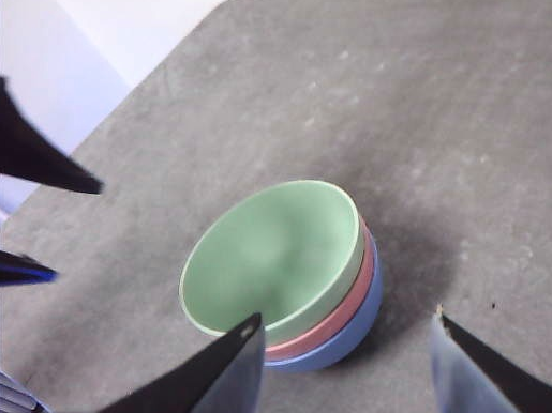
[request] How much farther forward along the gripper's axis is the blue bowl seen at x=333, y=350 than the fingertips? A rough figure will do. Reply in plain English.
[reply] Roughly 19 cm ahead of the tips.
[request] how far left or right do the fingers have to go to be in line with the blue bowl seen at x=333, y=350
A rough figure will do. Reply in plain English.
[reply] Maybe 1 cm left.
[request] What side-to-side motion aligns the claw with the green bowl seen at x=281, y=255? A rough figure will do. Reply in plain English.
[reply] 6 cm left, roughly.
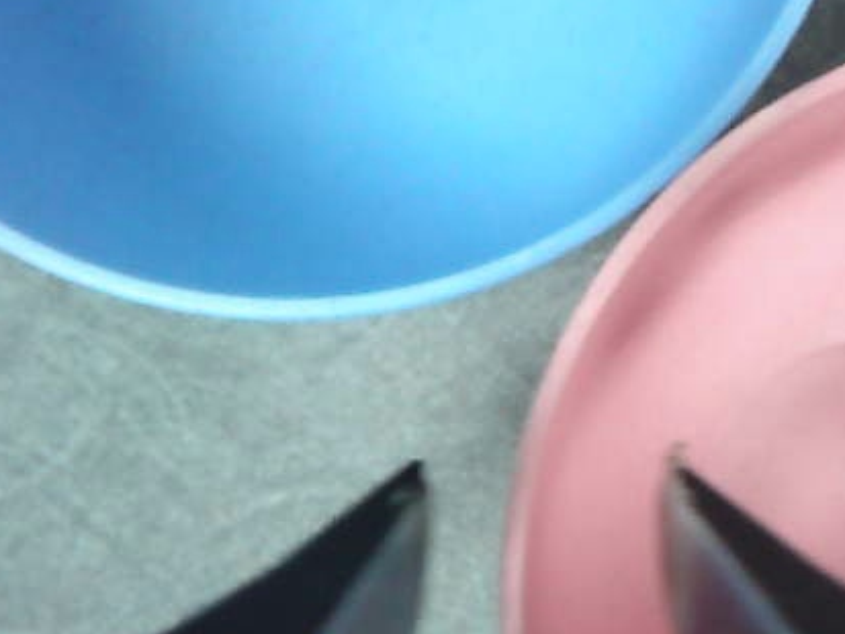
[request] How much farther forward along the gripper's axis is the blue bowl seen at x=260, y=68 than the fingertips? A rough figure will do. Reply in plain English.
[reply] Roughly 6 cm ahead of the tips.
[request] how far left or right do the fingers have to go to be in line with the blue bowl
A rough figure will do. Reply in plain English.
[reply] Maybe 5 cm left.
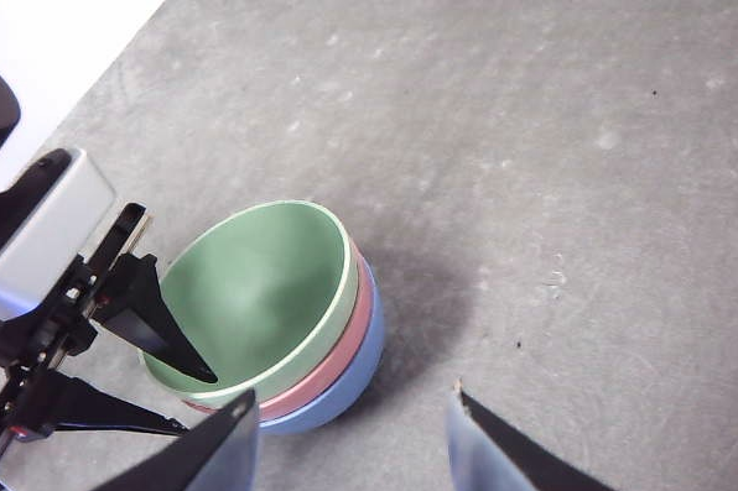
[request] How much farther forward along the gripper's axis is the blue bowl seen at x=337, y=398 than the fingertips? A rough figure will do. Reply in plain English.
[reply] Roughly 18 cm ahead of the tips.
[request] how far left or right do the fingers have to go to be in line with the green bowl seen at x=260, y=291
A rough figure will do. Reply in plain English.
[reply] Maybe 7 cm left.
